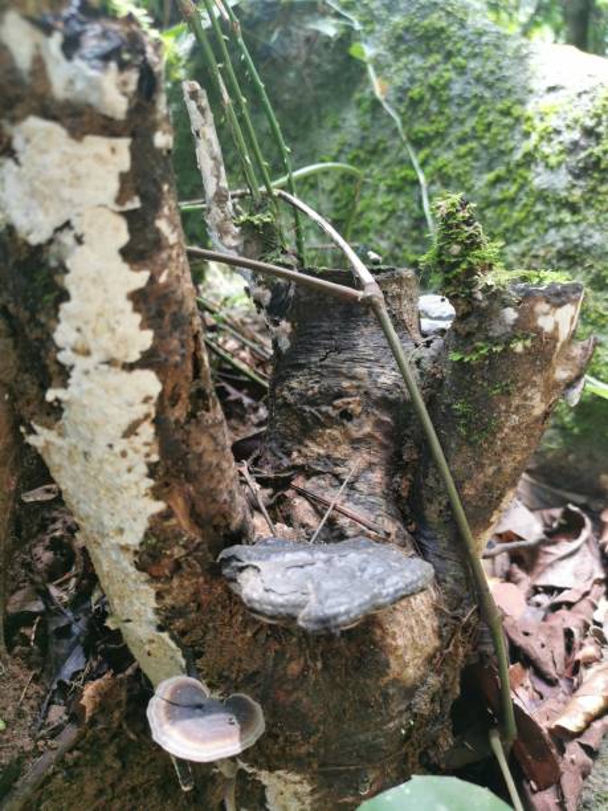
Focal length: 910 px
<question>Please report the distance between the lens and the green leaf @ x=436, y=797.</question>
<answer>42.2 centimeters.</answer>
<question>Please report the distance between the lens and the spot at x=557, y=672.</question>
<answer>59.7 centimeters.</answer>
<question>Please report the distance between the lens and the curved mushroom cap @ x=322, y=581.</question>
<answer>39.8 centimeters.</answer>
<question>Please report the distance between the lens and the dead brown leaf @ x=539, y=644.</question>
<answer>61.3 centimeters.</answer>
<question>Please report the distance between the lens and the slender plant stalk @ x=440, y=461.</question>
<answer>48.8 centimeters.</answer>
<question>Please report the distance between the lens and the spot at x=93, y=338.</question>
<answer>37.8 centimeters.</answer>
